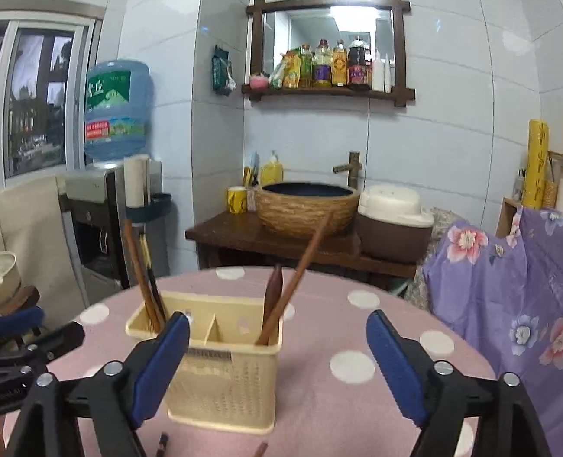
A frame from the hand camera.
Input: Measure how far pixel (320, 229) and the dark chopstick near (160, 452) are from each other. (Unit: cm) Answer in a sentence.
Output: My estimate is 30.3 cm.
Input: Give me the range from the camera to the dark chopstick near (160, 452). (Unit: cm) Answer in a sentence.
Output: Its depth is about 19.4 cm.
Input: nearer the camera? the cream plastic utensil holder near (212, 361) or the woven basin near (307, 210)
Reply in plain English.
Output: The cream plastic utensil holder, by the look of it.
